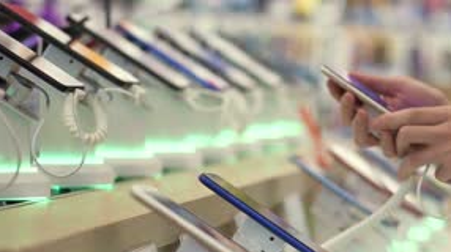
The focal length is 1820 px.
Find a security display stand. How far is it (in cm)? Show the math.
Location: (63, 140)
Endpoints: (67, 52), (81, 186)
Size in the image = √((81 − 67)² + (186 − 52)²) = 135 px
Physical size ≈ 12.8 cm
Depth = focal length × physical size / size in the image = 1820 × 12.8 / 135 = 172.6 cm
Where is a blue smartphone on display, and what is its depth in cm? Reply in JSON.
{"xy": [267, 219], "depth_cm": 161.8}
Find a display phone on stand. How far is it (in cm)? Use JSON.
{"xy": [208, 237], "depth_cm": 147.8}
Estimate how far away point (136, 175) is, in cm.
195.3
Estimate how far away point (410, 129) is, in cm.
177.5
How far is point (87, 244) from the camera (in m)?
1.54
